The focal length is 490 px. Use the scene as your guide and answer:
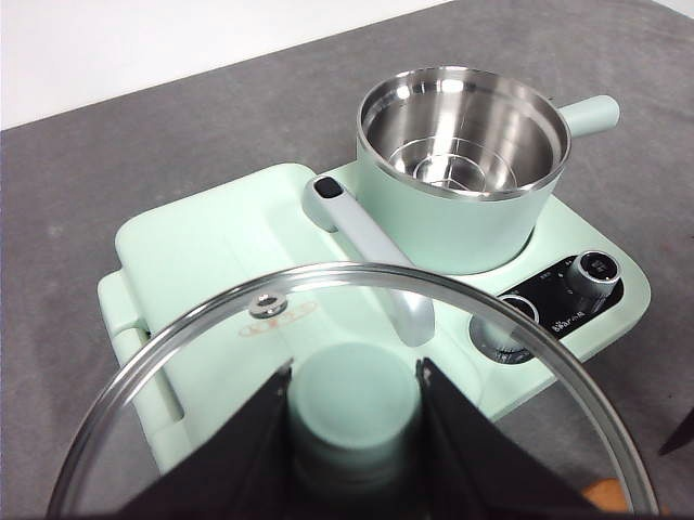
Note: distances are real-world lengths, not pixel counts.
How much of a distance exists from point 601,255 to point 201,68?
0.549 m

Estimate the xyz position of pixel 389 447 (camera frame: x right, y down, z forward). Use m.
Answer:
(0.007, 0.037, 0.097)

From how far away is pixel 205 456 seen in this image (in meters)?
0.080

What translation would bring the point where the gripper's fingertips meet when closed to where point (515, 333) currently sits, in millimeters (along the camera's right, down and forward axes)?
(52, -6, 40)

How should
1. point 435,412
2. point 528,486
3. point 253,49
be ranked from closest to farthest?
1. point 528,486
2. point 435,412
3. point 253,49

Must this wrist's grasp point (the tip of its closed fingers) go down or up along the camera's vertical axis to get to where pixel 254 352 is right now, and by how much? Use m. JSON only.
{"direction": "down", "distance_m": 0.027}

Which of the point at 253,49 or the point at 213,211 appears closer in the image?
the point at 213,211

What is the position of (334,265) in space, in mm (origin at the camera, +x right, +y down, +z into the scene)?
(-8, 2, 180)

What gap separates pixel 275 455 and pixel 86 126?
2.000 ft

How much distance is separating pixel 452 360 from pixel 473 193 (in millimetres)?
108

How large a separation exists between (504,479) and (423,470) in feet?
0.114

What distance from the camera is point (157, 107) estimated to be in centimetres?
61.1

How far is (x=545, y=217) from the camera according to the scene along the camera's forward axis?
425 millimetres

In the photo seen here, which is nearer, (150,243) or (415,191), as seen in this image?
(415,191)

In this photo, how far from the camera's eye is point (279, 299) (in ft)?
0.582

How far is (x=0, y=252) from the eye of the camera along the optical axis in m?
0.462

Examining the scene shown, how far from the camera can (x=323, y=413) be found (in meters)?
0.100

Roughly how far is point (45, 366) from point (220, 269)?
0.571 ft

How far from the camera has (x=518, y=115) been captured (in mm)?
395

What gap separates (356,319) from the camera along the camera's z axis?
1.046 feet

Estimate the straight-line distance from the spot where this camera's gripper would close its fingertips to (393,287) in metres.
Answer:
0.065

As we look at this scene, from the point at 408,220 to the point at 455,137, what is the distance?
11.8 cm

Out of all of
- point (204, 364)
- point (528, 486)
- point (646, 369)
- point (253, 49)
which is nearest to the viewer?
point (528, 486)

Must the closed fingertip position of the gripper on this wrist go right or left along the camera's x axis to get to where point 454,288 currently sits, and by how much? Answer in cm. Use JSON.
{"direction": "right", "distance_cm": 3.5}

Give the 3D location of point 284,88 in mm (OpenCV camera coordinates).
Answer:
(-92, -225, 643)

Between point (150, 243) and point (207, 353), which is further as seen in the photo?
point (150, 243)

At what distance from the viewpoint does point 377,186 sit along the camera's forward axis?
1.165ft
